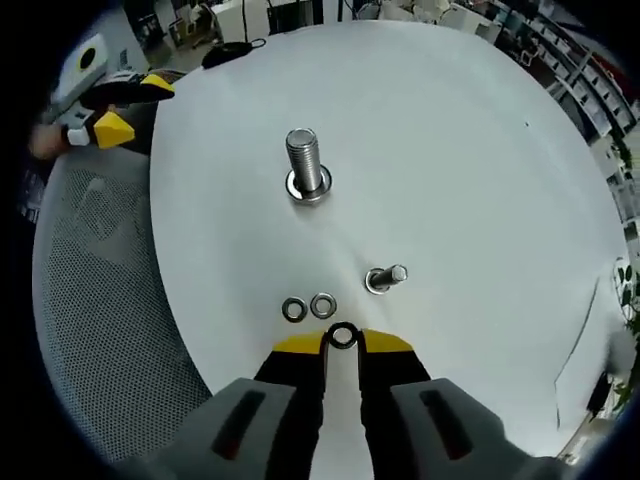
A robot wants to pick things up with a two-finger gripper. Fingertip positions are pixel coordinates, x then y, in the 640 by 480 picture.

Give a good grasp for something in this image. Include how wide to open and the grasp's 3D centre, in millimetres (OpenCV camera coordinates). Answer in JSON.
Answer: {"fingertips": [[276, 175], [337, 164]], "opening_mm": 44, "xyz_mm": [-19, -49, 143]}

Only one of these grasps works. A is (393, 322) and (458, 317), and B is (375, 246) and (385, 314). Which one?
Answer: B

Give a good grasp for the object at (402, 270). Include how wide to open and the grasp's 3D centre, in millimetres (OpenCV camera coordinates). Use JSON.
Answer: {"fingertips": [[345, 276], [419, 278]], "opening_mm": 49, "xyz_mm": [32, 25, 128]}

